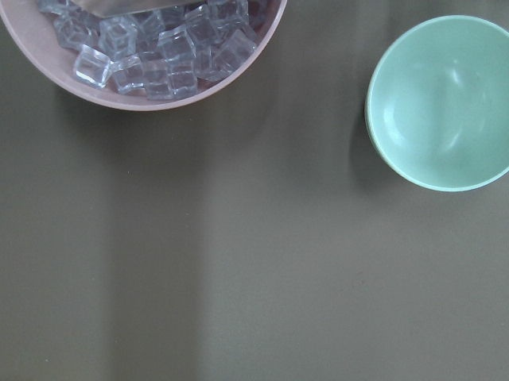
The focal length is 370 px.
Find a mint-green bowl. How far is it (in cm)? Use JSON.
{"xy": [437, 102], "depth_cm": 33.7}
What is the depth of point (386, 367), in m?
0.362
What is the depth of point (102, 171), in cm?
34.4
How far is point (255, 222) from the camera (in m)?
0.350
